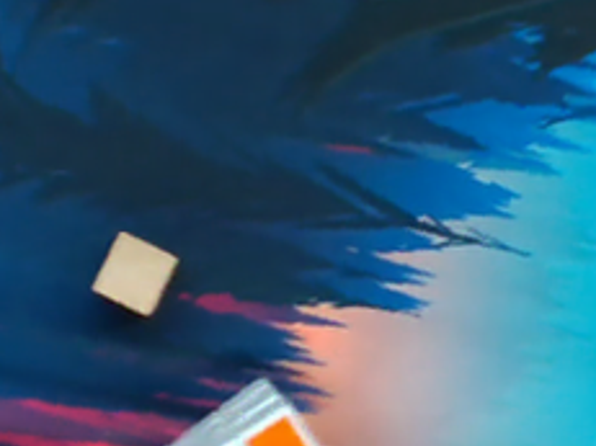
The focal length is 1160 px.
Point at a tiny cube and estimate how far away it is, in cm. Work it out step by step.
Position in the image: (138, 269)
Opposite edges: (119, 305), (149, 245)
Size in the image = √((149 - 119)² + (305 - 245)²) = 67 px
Real size ≈ 2.1 cm
Depth = focal length × real size / size in the image = 1160 × 2.1 / 67 = 36.4 cm
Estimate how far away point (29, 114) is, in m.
0.38
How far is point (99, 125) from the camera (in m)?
0.38
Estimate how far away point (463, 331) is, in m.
0.39
